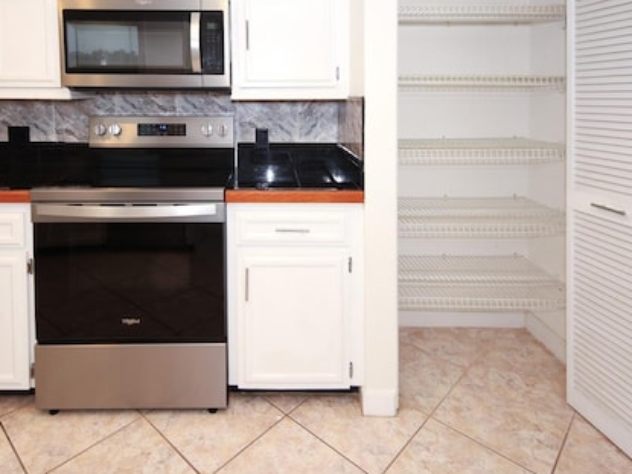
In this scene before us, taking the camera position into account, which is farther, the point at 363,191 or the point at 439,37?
the point at 439,37

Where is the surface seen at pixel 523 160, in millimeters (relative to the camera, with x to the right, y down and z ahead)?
(934, -347, 2914)

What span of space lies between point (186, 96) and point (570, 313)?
199 cm

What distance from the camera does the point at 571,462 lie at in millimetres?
2256

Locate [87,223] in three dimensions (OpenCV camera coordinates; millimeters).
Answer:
(-881, -53, 2351)

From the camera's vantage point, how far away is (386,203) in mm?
2464

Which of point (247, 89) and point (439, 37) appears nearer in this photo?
point (247, 89)

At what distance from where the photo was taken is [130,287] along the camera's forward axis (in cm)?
242

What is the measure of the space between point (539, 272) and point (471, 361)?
594 mm

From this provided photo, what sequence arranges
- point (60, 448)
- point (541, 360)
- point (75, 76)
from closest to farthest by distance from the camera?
point (60, 448) < point (75, 76) < point (541, 360)

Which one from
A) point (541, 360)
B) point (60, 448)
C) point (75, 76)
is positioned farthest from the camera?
point (541, 360)

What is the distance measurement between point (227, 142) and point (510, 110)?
5.07ft

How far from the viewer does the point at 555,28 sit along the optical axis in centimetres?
315

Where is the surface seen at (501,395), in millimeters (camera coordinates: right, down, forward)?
(794, 680, 2786)

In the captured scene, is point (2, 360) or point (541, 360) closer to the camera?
point (2, 360)

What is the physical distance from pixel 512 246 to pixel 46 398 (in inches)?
99.6

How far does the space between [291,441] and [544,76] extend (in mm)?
1925

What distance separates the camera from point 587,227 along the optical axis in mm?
2438

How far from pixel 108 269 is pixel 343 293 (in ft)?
3.05

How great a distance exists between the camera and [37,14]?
2640mm

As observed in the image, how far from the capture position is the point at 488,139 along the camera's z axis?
3425 mm

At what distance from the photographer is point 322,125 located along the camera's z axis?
3.18 metres

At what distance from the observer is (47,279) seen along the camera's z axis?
7.88 feet
